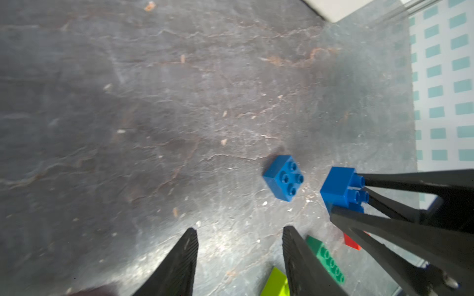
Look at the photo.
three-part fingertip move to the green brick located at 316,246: right 9.1 centimeters, down 9.9 centimeters and forward 5.9 centimeters
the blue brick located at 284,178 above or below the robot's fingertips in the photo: above
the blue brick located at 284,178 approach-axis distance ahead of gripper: 6.7 centimeters
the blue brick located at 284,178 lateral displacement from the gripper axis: right 4.4 centimeters
